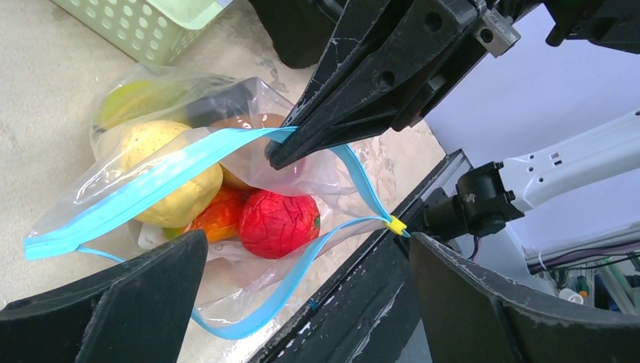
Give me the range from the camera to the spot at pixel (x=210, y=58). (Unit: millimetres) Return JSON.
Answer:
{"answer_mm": 425}
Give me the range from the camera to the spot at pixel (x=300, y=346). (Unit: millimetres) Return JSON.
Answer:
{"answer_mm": 335}
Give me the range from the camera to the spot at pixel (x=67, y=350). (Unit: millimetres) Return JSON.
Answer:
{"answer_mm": 68}
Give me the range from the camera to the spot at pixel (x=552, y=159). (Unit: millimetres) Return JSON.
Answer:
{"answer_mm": 411}
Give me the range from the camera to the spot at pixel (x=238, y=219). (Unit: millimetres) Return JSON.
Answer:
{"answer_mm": 285}
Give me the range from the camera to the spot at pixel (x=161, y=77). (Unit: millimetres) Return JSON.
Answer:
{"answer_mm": 343}
